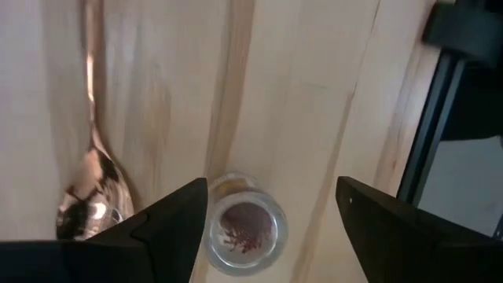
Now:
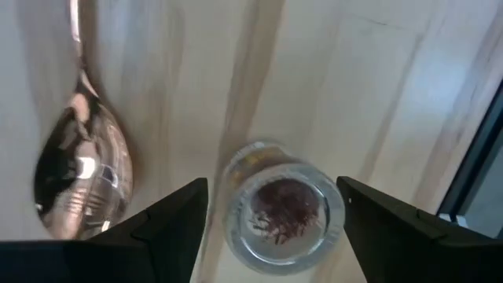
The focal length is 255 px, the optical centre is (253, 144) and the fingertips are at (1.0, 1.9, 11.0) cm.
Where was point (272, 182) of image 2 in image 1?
[236, 204]
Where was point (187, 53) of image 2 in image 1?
[174, 115]
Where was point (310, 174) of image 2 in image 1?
[266, 200]
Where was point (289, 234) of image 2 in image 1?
[250, 246]
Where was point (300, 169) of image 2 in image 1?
[259, 196]
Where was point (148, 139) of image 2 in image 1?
[145, 185]
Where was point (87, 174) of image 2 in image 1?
[99, 215]
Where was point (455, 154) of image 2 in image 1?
[393, 181]
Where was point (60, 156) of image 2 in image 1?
[76, 202]
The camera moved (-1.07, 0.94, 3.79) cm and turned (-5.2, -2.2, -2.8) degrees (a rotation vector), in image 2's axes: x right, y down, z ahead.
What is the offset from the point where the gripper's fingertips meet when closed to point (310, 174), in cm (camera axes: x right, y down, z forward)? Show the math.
In image 1: (266, 200)
Lens distortion: small
Without the rotation = (266, 200) rotated by (5.2, 2.2, 2.8) degrees = (273, 177)
Disparity in x = 273 - 310 = -37 px
Pixels from centre = 273 - 253 = 20 px
Depth = (focal length * move right - pixels from centre * move ahead) / disparity = (255 * (-1.07) - 20 * 3.79) / (-37) = (-272.85 - 75.8) / (-37) = -348.65 / (-37) = 9.4 cm
Right of the camera = (x - centre x) * depth / focal length = (310 - 253) * 9.4 / 255 = 2.1 cm
Down from the camera = (y - centre y) * depth / focal length = (174 - 144) * 9.4 / 255 = 1.1 cm
Offset = (right, down, depth) - fingertips = (2.1, 1.1, 9.4) - (1.0, 1.9, 11.0) = (1.1, -0.8, -1.6) cm
Would the fingertips close on that exact spot? maybe
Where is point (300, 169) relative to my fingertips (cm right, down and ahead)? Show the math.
In image 1: (259, 196)
Lens distortion: small
Without the rotation = (259, 196) rotated by (5.2, 2.2, 2.8) degrees = (267, 173)
Disparity in x = 267 - 300 = -33 px
Pixels from centre = 267 - 253 = 14 px
Depth = (focal length * move right - pixels from centre * move ahead) / disparity = (255 * (-1.07) - 14 * 3.79) / (-33) = (-272.85 - 53.06) / (-33) = -325.91 / (-33) = 9.9 cm
Right of the camera = (x - centre x) * depth / focal length = (300 - 253) * 9.9 / 255 = 1.8 cm
Down from the camera = (y - centre y) * depth / focal length = (169 - 144) * 9.9 / 255 = 1.0 cm
Offset = (right, down, depth) - fingertips = (1.8, 1.0, 9.9) - (1.0, 1.9, 11.0) = (0.8, -0.9, -1.1) cm
Would the fingertips close on that exact spot? maybe
